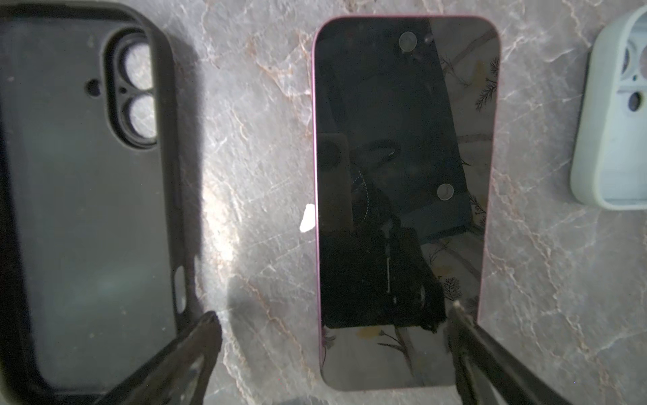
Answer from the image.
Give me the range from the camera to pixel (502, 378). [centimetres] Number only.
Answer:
6.5
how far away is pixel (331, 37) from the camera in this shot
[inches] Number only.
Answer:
3.3
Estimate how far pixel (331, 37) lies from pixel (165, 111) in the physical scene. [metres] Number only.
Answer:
0.066
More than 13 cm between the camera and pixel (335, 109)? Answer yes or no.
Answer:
No.
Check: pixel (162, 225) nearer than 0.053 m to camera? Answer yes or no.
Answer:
No.
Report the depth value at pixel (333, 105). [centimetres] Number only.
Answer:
8.9
